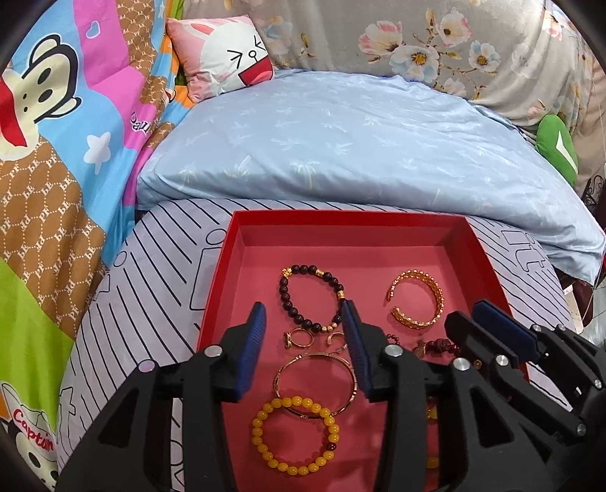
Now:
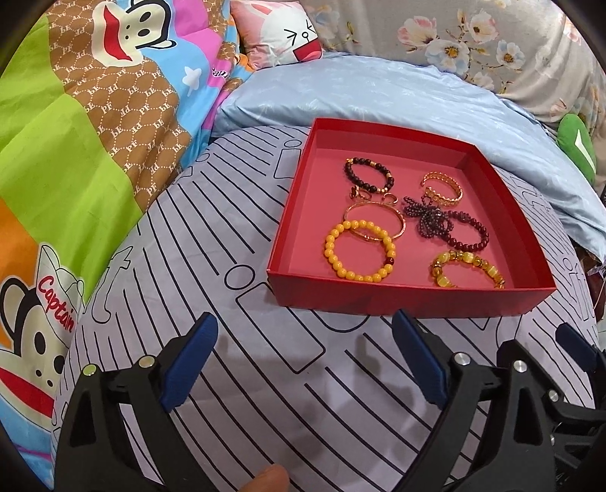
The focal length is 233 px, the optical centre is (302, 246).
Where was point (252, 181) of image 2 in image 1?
[167, 315]
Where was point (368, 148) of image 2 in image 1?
[315, 240]
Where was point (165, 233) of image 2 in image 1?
[92, 378]
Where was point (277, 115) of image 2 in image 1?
[201, 184]
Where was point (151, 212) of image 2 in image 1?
[79, 345]
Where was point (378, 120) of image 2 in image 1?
[330, 186]
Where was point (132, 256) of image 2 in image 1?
[75, 401]
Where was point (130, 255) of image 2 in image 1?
[73, 399]
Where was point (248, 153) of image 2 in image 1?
[165, 258]
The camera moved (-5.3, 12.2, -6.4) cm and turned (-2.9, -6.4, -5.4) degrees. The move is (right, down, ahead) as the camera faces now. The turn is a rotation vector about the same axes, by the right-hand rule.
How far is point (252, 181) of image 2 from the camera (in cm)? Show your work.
Same point in image 1: (167, 315)
Lens distortion: too large to triangulate
Depth ~ 27.0 cm
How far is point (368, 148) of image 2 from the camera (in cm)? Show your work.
Same point in image 1: (315, 240)
Lens distortion: too large to triangulate
Depth ~ 29.4 cm
